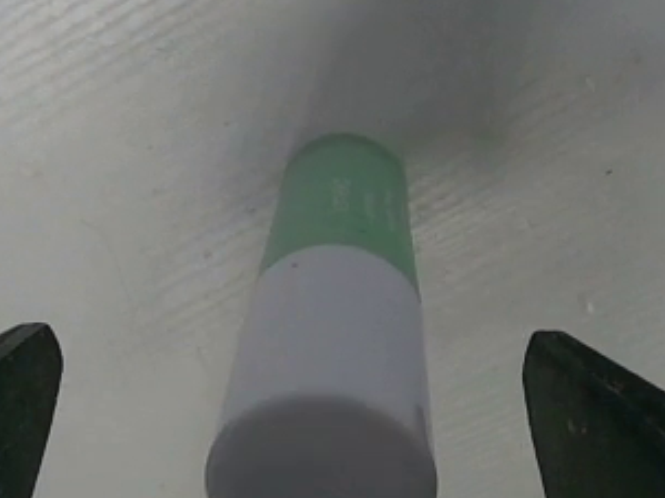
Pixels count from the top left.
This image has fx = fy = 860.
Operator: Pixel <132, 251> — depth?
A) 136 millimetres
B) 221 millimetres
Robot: B)
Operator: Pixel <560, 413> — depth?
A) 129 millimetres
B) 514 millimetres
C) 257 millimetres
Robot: A)
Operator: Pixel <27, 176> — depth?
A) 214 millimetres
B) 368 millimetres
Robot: A)
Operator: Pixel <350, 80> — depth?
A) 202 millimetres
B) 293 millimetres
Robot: A)
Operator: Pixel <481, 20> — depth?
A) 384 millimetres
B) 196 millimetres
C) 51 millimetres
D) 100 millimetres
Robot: B)
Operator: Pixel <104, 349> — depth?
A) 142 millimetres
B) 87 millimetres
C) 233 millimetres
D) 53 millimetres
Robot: C)
